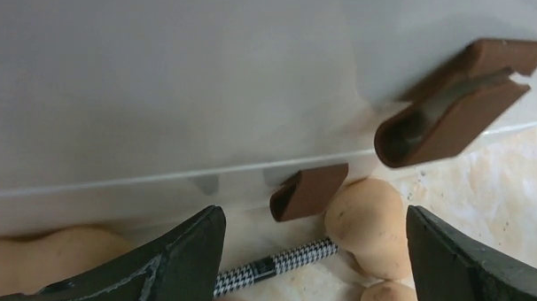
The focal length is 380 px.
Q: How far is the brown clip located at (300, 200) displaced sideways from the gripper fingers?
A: 0.5 centimetres to the left
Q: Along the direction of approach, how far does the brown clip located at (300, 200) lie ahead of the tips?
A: 0.7 centimetres
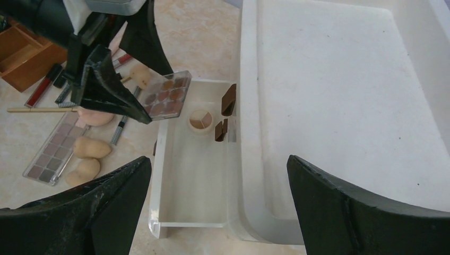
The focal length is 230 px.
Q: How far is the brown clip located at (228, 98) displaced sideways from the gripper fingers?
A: 0.8 centimetres to the right
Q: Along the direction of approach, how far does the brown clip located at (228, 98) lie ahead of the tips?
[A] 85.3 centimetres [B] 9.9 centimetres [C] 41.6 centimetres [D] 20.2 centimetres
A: B
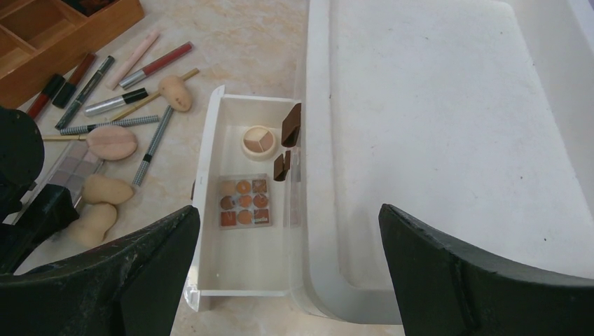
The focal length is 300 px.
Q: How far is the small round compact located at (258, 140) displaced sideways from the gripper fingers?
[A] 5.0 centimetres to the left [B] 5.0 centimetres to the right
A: A
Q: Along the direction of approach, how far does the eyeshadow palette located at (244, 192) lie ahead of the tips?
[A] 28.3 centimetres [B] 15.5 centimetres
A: B
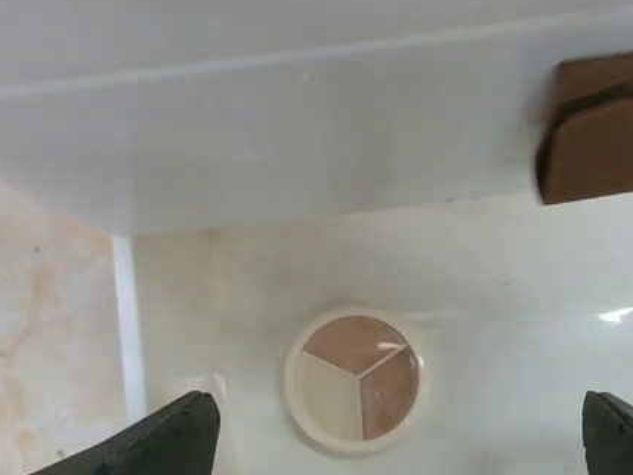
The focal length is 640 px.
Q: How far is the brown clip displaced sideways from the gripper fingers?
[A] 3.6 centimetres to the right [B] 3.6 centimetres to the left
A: A
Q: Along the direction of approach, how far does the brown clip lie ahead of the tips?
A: 1.8 centimetres
